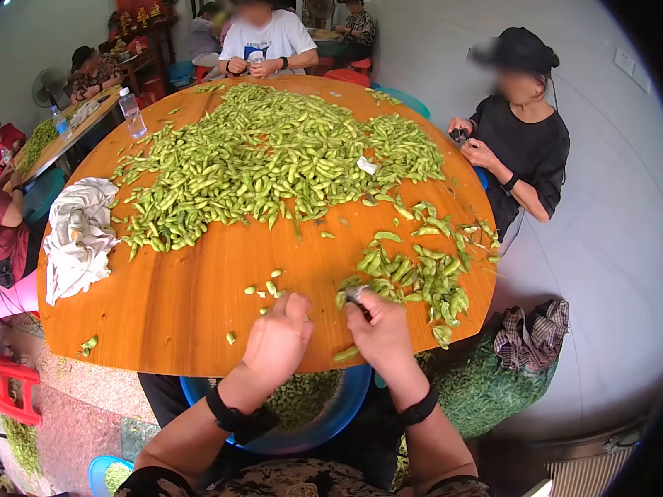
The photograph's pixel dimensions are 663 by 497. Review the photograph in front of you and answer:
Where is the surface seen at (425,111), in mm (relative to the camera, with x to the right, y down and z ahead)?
(680, -944, 1515)

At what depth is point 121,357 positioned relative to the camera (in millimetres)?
275

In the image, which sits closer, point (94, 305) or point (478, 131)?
point (94, 305)

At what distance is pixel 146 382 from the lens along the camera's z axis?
1.215ft

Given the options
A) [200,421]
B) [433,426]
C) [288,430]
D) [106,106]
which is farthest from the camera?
[106,106]

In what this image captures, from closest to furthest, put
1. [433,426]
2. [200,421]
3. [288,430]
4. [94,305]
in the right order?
[200,421]
[433,426]
[94,305]
[288,430]

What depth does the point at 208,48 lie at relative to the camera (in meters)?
1.695

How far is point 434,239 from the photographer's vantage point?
0.487 metres

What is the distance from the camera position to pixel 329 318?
1.237 feet

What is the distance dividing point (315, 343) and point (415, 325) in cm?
16.5

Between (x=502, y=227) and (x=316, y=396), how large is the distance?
2.901ft

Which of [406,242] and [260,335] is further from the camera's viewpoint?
[406,242]

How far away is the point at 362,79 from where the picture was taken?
5.942 ft

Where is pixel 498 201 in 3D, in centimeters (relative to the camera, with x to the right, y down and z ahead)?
(61.4, -16.8, 77.3)

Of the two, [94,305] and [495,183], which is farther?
[495,183]

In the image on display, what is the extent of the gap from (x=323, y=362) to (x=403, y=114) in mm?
843

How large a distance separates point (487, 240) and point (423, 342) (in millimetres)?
305

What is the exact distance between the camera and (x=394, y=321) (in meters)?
0.287

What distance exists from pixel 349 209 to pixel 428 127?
55.0 centimetres

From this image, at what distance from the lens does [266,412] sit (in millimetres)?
296

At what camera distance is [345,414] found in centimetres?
45.7

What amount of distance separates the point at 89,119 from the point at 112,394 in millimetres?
1419

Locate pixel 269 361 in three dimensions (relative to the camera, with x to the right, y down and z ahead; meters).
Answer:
(-0.070, 0.133, 0.270)
